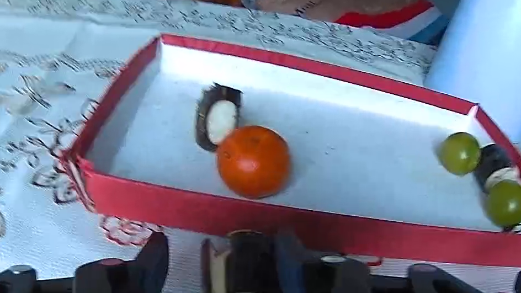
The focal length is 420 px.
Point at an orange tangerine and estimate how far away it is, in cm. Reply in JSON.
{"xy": [253, 161], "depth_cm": 22.1}
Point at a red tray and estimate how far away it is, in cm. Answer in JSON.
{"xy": [127, 187], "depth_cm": 18.3}
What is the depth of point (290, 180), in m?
0.257
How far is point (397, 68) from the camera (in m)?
0.498
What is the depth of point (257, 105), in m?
0.331
